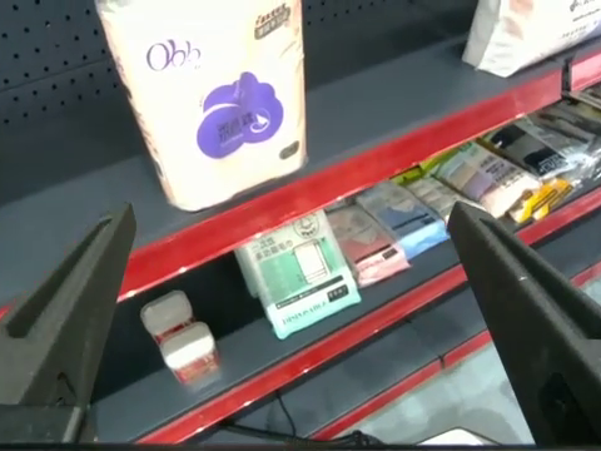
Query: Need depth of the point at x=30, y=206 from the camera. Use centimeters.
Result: Roughly 41.3 cm.
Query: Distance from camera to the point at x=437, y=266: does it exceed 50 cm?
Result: Yes.
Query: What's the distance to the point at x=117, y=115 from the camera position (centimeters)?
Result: Roughly 52.3 cm.
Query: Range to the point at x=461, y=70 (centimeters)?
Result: Roughly 55.0 cm.
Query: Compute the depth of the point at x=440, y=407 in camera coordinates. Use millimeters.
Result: Roughly 1129 mm.
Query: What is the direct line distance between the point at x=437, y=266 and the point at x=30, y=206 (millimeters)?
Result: Roughly 732 mm.
